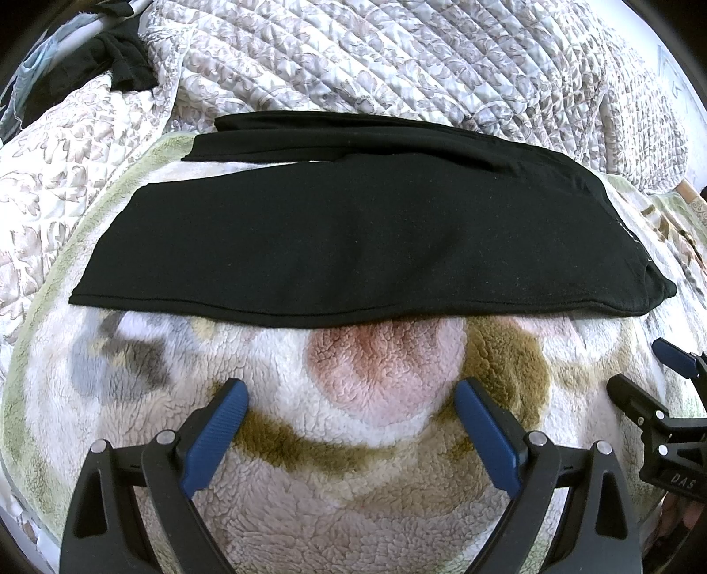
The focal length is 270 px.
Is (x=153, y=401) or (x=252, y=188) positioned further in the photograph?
(x=252, y=188)

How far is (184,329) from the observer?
124 millimetres

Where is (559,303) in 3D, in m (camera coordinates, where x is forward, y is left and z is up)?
(0.124, -0.122, -0.001)

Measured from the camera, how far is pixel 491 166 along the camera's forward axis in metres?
0.238

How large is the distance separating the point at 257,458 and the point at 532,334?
0.475 feet

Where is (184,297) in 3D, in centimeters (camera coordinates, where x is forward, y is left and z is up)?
(13.1, 9.2, 0.3)

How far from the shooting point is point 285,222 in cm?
17.2

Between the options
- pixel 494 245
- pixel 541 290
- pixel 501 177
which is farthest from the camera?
pixel 501 177

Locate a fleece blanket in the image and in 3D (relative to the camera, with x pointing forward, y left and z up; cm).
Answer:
(354, 442), at (9.7, -0.2, -5.4)

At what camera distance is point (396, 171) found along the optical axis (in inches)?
8.42

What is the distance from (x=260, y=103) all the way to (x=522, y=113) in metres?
0.429

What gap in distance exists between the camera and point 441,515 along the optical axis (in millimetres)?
75

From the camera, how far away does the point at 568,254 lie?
0.158 meters

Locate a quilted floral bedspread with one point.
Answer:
(398, 58)

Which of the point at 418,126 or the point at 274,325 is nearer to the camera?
the point at 274,325

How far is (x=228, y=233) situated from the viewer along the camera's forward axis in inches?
6.41

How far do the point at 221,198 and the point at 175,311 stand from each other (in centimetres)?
10.8

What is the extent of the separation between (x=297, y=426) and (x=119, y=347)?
0.352ft

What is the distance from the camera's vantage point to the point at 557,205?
8.20 inches
